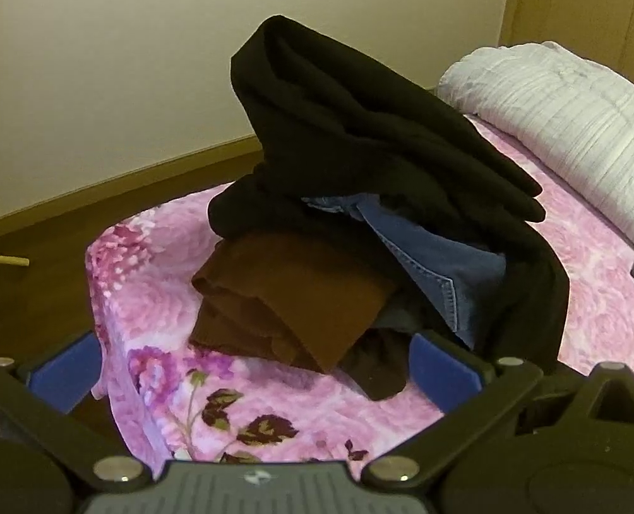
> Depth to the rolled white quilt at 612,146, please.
0.88 m
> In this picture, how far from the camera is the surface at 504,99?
1.03 m
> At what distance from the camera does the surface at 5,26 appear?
1.11 m
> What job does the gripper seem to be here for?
It seems to be handling a pile of clothes, perhaps to sort or fold them.
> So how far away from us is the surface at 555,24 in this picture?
1.95 m
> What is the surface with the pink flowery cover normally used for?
sleeping or lying on
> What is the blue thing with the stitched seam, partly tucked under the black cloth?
a denim garment
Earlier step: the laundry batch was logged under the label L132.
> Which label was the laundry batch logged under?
L132
